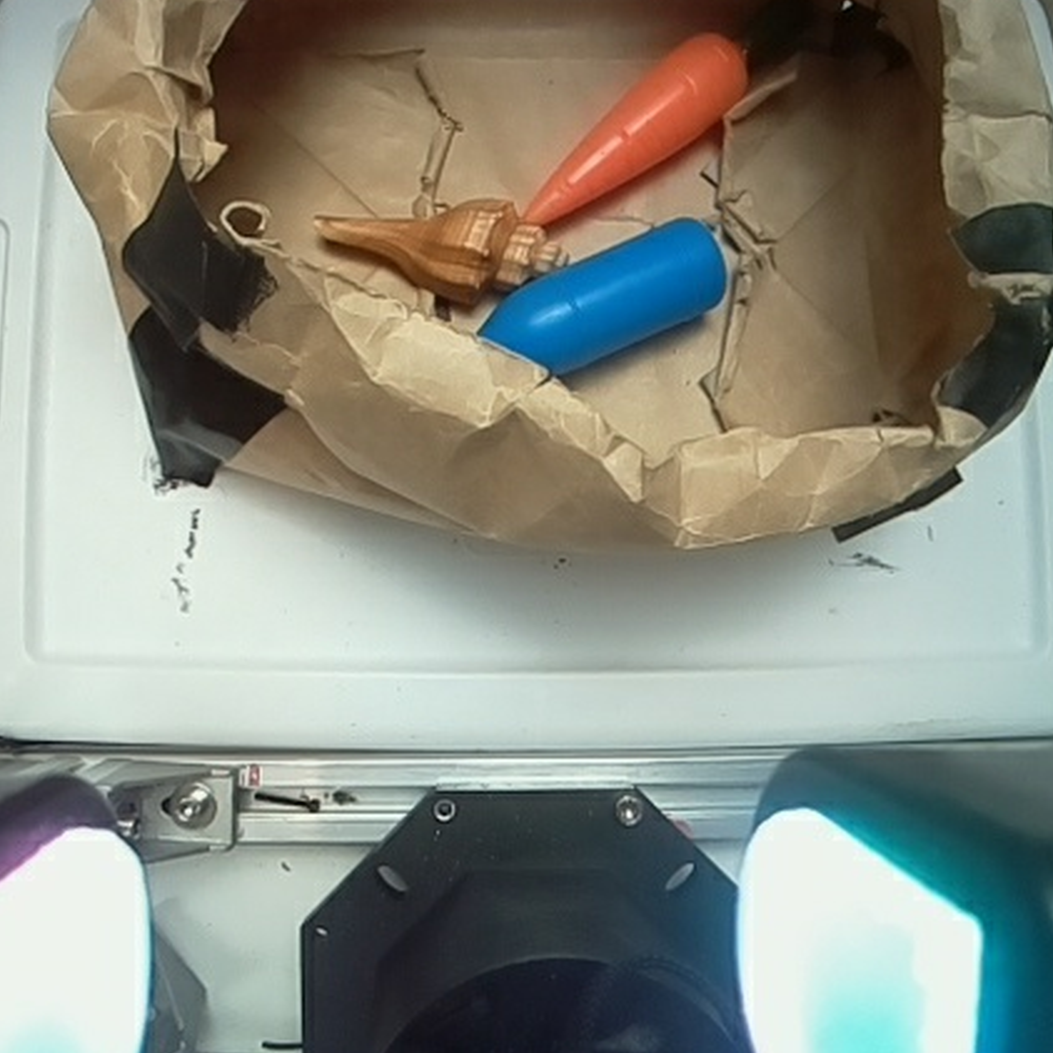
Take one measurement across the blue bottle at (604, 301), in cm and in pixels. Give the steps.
Real span ≈ 3.4 cm
Endpoints: (586, 257), (626, 351)
Span in the image = √((626 - 586)² + (351 - 257)²) = 102 px
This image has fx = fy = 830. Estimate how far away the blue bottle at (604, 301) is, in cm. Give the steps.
Depth = focal length · real span / span in the image = 830 · 3.4 / 102 = 27.7 cm
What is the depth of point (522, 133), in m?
0.299
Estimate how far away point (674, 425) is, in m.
0.290
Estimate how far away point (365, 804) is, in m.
0.283
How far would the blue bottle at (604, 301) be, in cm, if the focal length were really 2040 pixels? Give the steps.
Depth = focal length · real span / span in the image = 2040 · 3.4 / 102 = 68.0 cm
